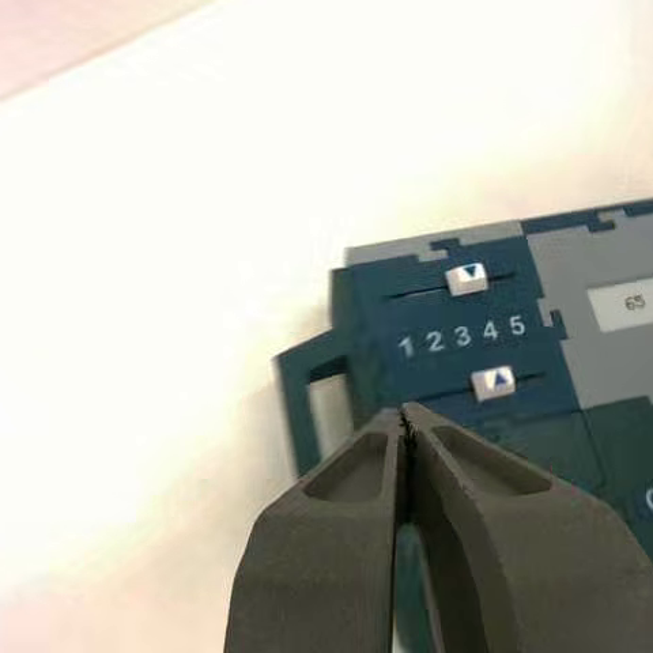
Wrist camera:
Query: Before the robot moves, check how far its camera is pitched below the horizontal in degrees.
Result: About 72°
